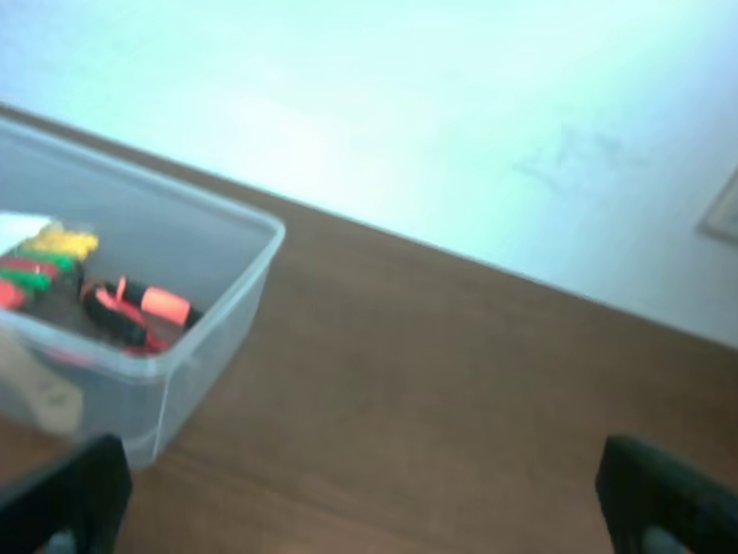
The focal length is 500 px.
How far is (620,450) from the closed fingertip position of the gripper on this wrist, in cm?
4.7

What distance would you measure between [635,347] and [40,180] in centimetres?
64.1

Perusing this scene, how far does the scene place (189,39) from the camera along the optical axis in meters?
0.582

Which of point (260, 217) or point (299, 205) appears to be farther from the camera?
point (299, 205)

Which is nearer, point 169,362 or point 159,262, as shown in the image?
point 169,362

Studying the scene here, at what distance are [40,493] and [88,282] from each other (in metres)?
0.355

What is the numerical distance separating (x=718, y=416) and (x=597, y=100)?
0.361 meters

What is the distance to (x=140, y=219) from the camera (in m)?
0.402

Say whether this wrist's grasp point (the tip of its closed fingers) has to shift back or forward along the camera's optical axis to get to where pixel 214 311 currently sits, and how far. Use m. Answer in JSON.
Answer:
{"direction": "forward", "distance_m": 0.188}

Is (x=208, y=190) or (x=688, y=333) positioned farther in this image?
(x=688, y=333)

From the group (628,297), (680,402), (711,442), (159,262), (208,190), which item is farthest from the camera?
(628,297)

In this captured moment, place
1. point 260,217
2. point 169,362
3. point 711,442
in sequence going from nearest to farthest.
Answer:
point 169,362, point 260,217, point 711,442

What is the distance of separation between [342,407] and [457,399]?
106 millimetres

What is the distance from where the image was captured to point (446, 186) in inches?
24.64

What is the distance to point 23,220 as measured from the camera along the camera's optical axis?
0.393m

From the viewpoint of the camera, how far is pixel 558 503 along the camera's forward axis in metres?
0.368

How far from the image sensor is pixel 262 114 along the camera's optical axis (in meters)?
0.613

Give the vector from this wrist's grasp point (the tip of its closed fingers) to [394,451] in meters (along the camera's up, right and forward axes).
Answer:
(-0.093, 0.020, 0.269)

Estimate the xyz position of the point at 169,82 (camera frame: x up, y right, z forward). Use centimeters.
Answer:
(24.1, -24.7, 60.9)

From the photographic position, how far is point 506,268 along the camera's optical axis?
0.668 metres

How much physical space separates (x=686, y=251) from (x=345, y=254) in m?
0.425

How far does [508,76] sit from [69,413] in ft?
1.713

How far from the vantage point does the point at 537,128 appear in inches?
22.75

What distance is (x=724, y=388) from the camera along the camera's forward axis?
57.6 centimetres

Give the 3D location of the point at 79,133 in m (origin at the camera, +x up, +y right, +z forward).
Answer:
(0.190, -0.382, 0.645)

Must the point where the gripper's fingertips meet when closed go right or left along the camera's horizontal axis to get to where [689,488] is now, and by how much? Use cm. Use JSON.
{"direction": "right", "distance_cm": 4.7}

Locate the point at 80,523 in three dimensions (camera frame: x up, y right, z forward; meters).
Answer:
(-0.040, -0.047, 0.079)
